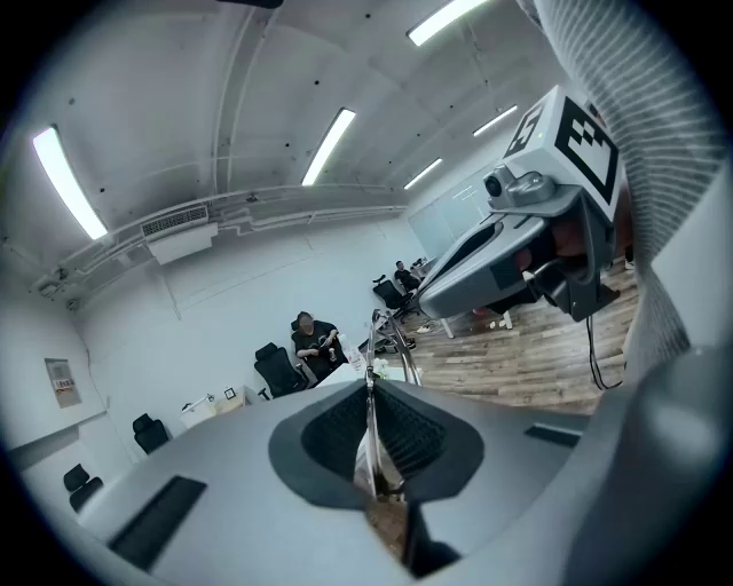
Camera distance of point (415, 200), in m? 5.27 m
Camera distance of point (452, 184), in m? 4.31 m
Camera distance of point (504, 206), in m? 0.12 m
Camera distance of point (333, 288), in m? 3.50 m
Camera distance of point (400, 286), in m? 4.53 m
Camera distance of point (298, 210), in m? 3.16 m
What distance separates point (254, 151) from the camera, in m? 1.95 m
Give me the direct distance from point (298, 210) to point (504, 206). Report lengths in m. 3.76 m
